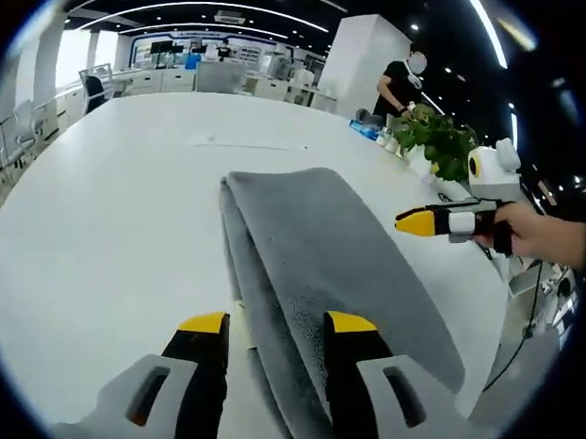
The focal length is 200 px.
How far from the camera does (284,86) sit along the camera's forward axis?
2.165 m

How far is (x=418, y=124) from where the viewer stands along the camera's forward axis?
550 mm

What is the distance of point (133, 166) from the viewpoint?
0.712 feet

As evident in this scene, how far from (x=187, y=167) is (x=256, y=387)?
274mm

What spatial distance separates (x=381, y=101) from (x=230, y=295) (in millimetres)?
1682

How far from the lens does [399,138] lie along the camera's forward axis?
2.055 feet

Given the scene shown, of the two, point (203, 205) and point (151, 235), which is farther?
point (203, 205)

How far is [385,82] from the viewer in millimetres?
1085

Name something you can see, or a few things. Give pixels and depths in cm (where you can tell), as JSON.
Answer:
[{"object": "power strip", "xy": [246, 143], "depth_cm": 35.7}, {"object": "potted plant", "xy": [439, 136], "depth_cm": 50.1}, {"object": "white table", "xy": [104, 202]}, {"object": "person", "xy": [400, 83], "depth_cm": 105.0}, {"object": "grey towel", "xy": [320, 259]}]

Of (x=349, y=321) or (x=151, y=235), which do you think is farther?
(x=151, y=235)

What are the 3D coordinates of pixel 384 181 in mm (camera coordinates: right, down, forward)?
(224, -93, 444)

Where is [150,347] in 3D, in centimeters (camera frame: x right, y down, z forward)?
(-9.9, 8.9, 9.1)

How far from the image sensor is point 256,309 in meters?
0.138

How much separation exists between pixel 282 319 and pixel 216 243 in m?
0.094

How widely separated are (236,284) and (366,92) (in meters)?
3.391

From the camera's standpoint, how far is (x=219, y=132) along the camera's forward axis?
367 mm

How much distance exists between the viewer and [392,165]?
23.11 inches

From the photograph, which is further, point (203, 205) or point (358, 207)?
point (358, 207)
